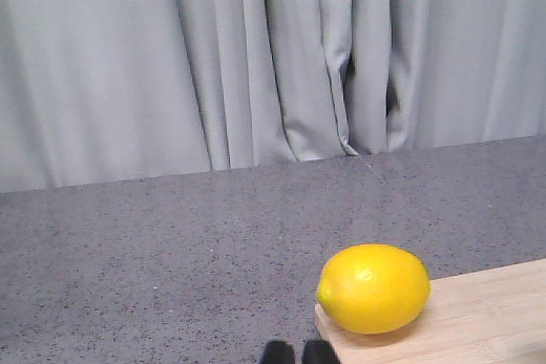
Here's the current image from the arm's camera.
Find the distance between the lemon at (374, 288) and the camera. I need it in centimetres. around 34.3 centimetres
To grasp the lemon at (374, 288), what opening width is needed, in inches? around 3.2 inches
